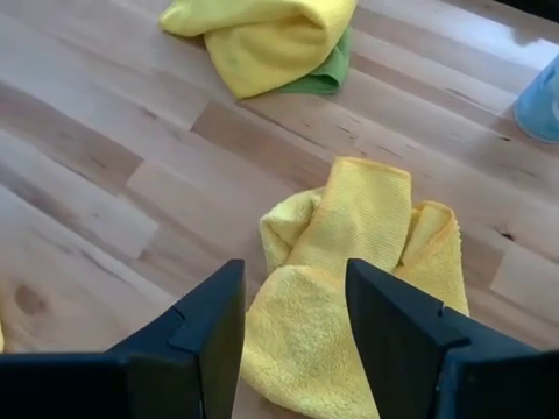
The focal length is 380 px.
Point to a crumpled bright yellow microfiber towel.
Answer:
(353, 251)

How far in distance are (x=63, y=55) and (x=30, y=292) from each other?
243 millimetres

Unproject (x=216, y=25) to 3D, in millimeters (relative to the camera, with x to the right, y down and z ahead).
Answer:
(-57, -164, 333)

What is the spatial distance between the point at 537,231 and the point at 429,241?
0.338ft

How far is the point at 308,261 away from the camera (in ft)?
0.943

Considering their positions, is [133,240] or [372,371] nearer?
[372,371]

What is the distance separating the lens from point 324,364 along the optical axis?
0.877 ft

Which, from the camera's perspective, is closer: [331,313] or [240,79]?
[331,313]

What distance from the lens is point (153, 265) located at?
1.021ft

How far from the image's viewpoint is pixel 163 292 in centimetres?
30.4

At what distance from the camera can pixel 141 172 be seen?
0.338 meters

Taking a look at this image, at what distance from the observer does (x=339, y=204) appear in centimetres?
28.9

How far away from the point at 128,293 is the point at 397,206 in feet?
0.743

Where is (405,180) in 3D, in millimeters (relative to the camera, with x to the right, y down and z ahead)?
(98, -22, 296)

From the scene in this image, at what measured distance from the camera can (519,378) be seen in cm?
4.5

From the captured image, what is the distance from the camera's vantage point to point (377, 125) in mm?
348

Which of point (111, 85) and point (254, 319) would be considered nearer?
point (254, 319)

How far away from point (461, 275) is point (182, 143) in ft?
0.849
